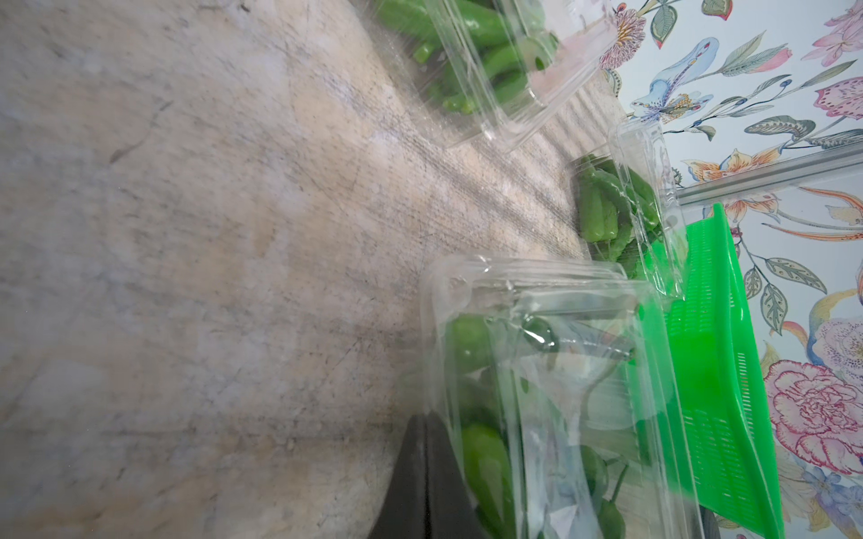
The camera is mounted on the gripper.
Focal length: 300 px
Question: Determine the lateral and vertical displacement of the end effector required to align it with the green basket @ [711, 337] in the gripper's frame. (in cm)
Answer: The gripper should go 25.6 cm to the right and 9.2 cm down.

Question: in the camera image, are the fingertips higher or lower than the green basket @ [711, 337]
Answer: In the camera image, the fingertips appear lower than the green basket @ [711, 337].

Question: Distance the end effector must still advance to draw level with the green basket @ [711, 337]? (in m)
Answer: The green basket @ [711, 337] is 0.152 m ahead.

